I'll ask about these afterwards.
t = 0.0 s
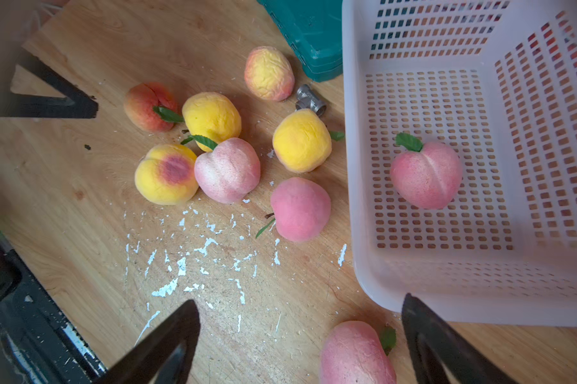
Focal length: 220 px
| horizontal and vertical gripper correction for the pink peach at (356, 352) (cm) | 5.1 to the right, 13.7 down |
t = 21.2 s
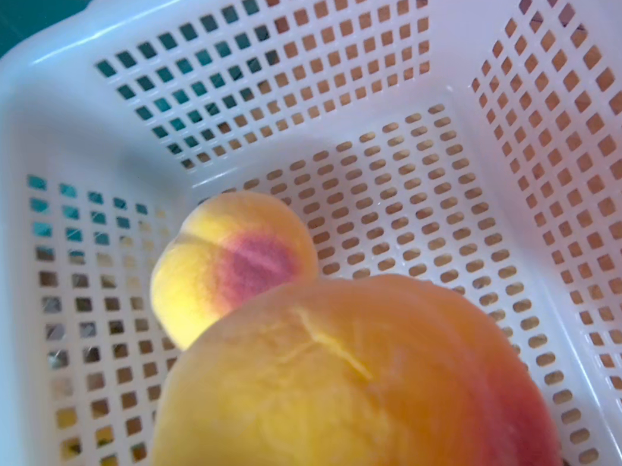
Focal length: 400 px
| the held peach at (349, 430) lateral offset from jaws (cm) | 0.2 to the left |
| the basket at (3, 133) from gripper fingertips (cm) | 20.0 |
